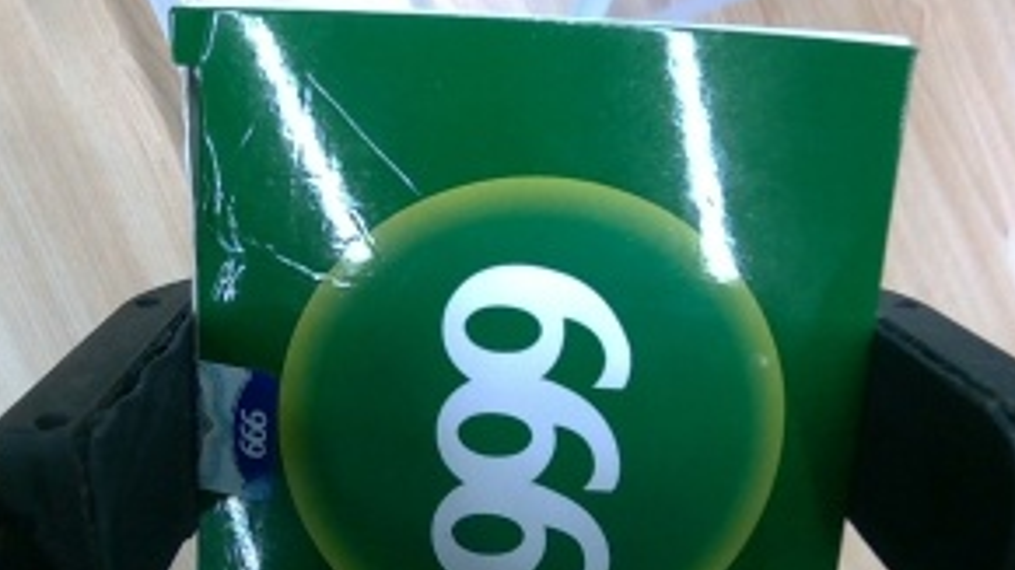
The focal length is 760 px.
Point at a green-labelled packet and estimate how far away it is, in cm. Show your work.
Pixel: (544, 215)
Edge pixels: (201, 349), (866, 349)
Span in the image = 866 - 201 = 665 px
Physical span ≈ 7.3 cm
Distance = focal length * physical span / span in the image = 760 * 7.3 / 665 = 8.3 cm
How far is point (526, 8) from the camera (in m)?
0.300
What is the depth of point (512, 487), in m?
0.083
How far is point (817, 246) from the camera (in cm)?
7.9
